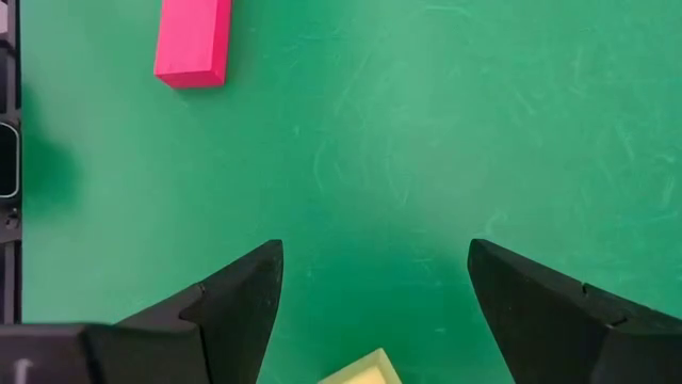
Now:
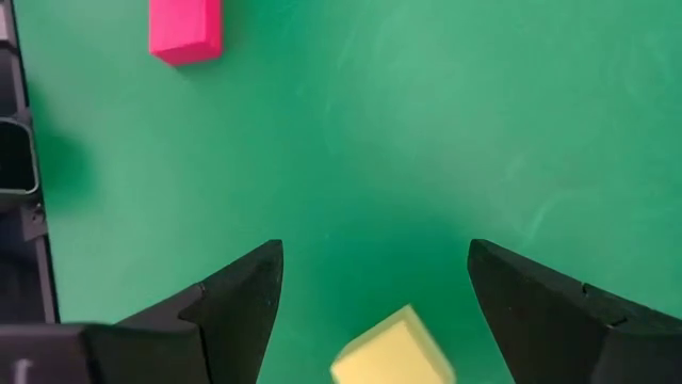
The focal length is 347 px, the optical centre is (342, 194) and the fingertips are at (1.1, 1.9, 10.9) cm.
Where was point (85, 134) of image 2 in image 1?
[76, 144]
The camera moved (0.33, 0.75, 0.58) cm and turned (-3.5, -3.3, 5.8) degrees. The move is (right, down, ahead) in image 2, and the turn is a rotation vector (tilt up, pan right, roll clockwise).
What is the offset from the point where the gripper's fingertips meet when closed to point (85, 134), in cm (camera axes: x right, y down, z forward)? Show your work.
Match in image 1: (76, 144)
Lens distortion: small
With the camera's turn undone = (76, 144) rotated by (3.5, 3.3, -5.8) degrees = (100, 150)
Disparity in y = 150 − 134 = 16 px
Pixels from centre = 150 − 194 = -44 px
Depth = (focal length × move down − pixels from centre × move ahead) / disparity = (347 × 0.75 − (-44) × 0.58) / 16 = (260.25 − (-25.52)) / 16 = 285.77 / 16 = 17.9 cm
Right of the camera = (x − centre x) × depth / focal length = (85 − 342) × 17.9 / 347 = -13.3 cm
Down from the camera = (y − centre y) × depth / focal length = (134 − 194) × 17.9 / 347 = -3.1 cm
From the fingertips = (right, down, depth) − fingertips = (-13.3, -3.1, 17.9) − (1.1, 1.9, 10.9) = (-14.4, -5.0, 7.0) cm
Between the fingers? no
